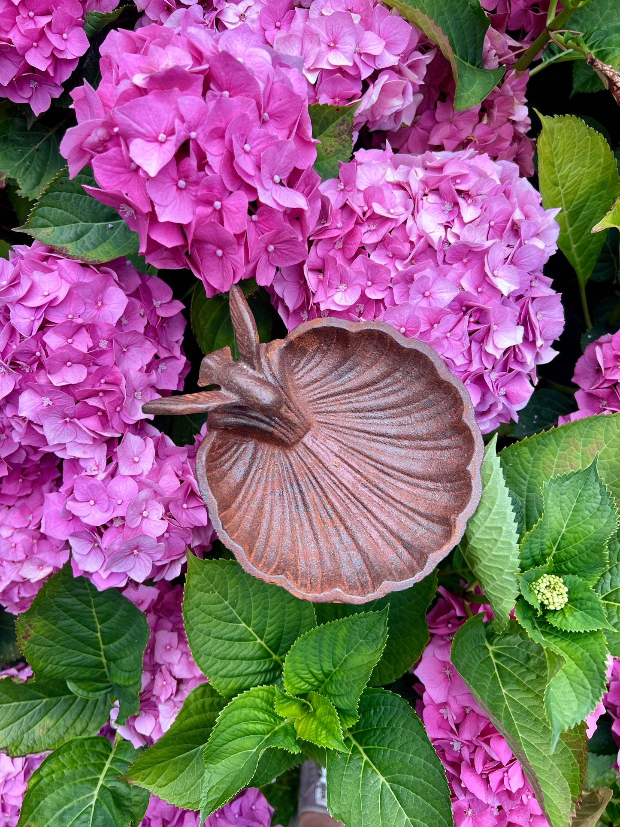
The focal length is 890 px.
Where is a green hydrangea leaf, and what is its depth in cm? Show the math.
Pixel: (494, 539)
Edges: (494, 437), (498, 628)
Size in the image = sqrt((498 - 494)^2 + (628 - 437)^2) = 191 px
Actual size: about 11.5 cm
Distance = focal length * actual size / size in the image = 890 * 11.5 / 191 = 53.6 cm
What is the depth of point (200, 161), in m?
0.51
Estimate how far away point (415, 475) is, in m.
0.56
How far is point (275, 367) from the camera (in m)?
0.56
